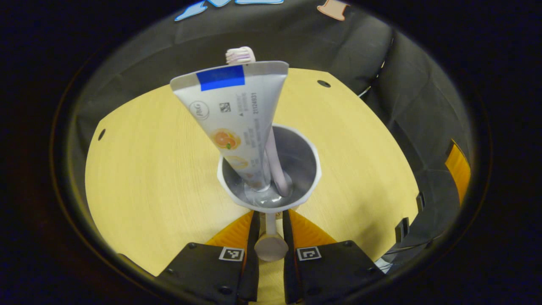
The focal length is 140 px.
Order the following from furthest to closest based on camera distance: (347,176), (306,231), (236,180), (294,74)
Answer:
(294,74)
(347,176)
(236,180)
(306,231)

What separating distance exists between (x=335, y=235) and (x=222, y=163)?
0.217 m

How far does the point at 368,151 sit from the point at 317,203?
20.6cm

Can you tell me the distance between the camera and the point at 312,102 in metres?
0.324

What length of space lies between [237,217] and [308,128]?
233 millimetres

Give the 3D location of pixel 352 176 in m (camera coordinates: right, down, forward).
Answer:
(0.161, 0.045, 0.231)

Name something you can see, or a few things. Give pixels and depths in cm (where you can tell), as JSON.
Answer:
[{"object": "white cup", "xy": [312, 171], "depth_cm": 10.7}, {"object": "light wooden desktop", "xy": [148, 170]}, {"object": "pale toothbrush", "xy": [240, 55]}, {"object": "silver toothpaste tube", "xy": [235, 114], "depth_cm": 5.3}]

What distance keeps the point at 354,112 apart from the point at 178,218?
0.510 metres

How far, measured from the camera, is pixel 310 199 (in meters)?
0.199

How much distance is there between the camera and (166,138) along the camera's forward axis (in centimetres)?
21.1

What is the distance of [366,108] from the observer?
1.240 ft

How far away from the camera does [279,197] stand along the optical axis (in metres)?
0.145

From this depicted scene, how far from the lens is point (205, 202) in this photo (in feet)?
0.561

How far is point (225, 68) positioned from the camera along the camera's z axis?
37 millimetres

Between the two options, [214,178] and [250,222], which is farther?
[214,178]

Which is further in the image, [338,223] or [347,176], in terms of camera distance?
[347,176]

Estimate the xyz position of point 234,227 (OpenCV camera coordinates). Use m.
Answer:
(-0.033, 0.073, 0.105)

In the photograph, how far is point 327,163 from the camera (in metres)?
0.236
